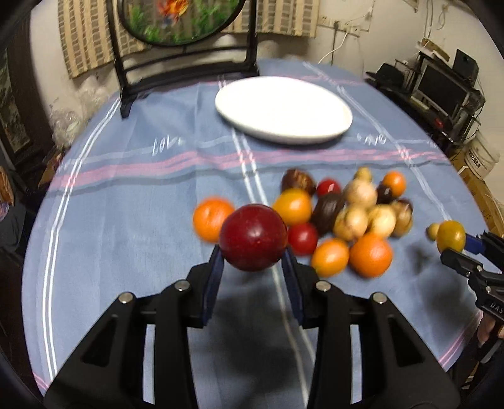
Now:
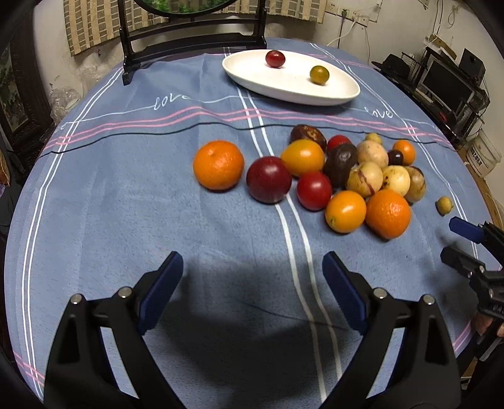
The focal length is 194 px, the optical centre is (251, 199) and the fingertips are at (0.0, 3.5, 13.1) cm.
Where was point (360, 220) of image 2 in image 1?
[343, 265]
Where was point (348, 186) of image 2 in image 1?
[334, 232]
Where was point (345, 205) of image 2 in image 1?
[328, 254]
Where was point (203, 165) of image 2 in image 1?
[202, 224]
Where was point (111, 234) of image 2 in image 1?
[125, 280]
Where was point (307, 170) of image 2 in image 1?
[296, 222]
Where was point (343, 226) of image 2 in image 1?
[326, 273]
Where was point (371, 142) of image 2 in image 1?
[360, 180]
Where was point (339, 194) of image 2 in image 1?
[324, 244]
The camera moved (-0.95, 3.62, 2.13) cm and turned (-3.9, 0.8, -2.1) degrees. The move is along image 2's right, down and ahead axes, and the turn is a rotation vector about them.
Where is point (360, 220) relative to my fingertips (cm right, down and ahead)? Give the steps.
In image 1: (343, 265)
Lens distortion: too large to triangulate
Estimated depth ≈ 13.6 cm
Right of the camera ≈ 8.7 cm
Down from the camera ≈ 1.7 cm
Offset = (right, down, depth) - fingertips = (8.7, 1.7, 13.6) - (0.0, 3.5, 13.1) = (8.7, -1.8, 0.5) cm
Between the fingers? no
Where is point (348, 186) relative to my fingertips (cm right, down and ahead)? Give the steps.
In image 1: (334, 232)
Lens distortion: too large to triangulate
Estimated depth ≈ 16.5 cm
Right of the camera ≈ 9.1 cm
Down from the camera ≈ -1.2 cm
Offset = (right, down, depth) - fingertips = (9.1, -1.2, 16.5) - (0.0, 3.5, 13.1) = (9.1, -4.7, 3.4) cm
Between the fingers? no
